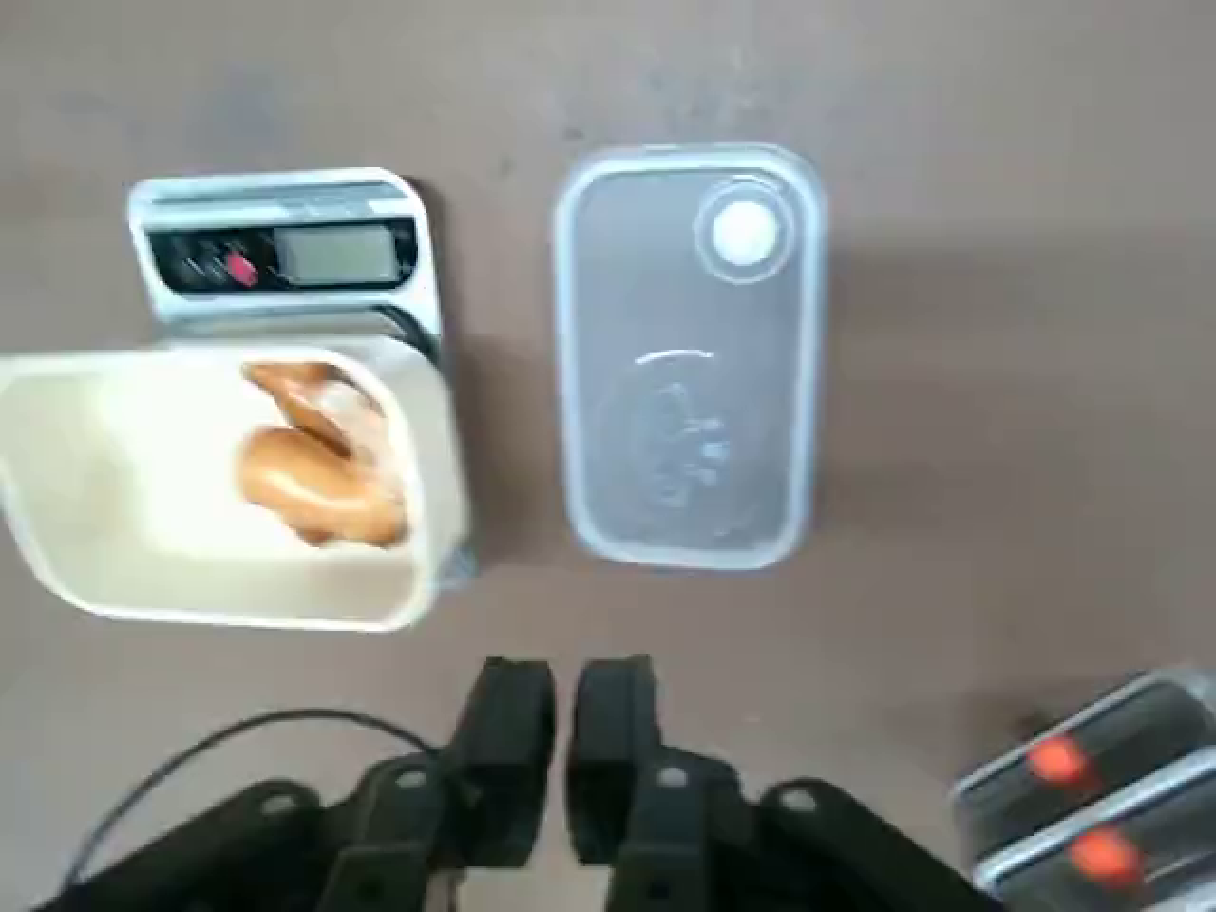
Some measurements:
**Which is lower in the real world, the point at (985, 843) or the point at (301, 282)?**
the point at (301, 282)

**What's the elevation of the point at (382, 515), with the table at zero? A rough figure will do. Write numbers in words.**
three inches

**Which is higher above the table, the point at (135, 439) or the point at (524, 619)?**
the point at (135, 439)

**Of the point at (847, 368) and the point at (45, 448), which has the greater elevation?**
the point at (45, 448)

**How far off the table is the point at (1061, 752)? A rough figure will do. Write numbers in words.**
one inch

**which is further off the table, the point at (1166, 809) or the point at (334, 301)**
the point at (1166, 809)

